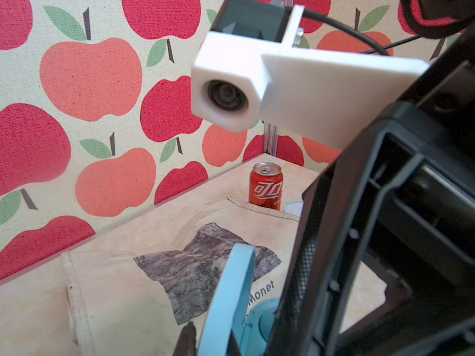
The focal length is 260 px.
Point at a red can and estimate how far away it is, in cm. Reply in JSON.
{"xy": [267, 178], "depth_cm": 49.2}
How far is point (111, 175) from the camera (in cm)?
56.7
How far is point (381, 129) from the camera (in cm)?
7.2
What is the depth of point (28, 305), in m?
0.406
